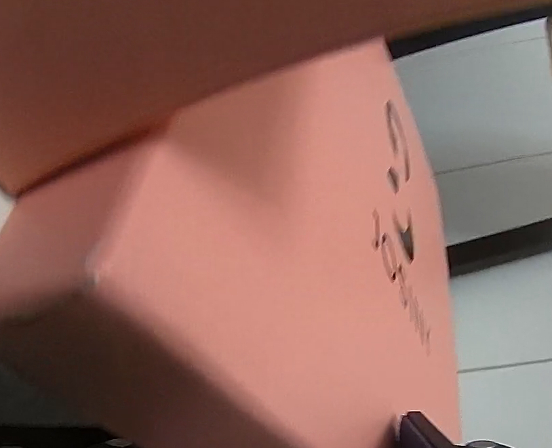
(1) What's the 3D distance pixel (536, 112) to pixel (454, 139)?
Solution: Pixel (454, 139) lies at a distance from pixel (536, 112) of about 6.2 inches.
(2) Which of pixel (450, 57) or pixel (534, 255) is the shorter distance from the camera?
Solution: Of pixel (450, 57) and pixel (534, 255), the one in front from the camera's view is pixel (534, 255).
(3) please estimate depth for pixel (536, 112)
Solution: In camera coordinates, pixel (536, 112) has a depth of 30.7 inches.
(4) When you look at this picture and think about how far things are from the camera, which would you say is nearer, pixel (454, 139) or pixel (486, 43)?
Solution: Weighing pixel (454, 139) against pixel (486, 43) for camera distance, the nearer is pixel (454, 139).
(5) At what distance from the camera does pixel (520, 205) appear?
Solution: Seen from the camera, pixel (520, 205) lies at a depth of 26.4 inches.
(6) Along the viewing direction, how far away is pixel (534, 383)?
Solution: The picture puts pixel (534, 383) at a depth of 19.4 inches.
